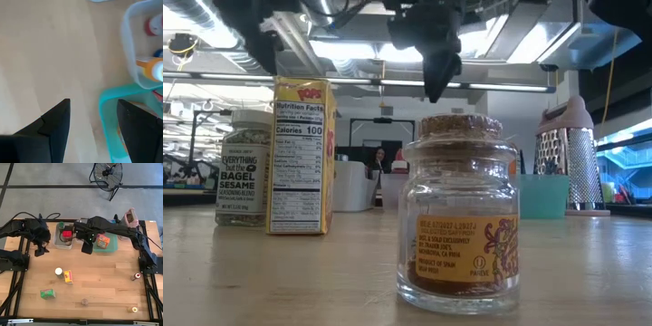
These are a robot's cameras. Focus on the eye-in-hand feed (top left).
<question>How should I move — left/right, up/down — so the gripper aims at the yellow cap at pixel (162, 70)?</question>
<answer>right by 3.7 in; up by 0.1 in</answer>
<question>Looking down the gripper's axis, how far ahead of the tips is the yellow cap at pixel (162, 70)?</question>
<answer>~3.4 in</answer>
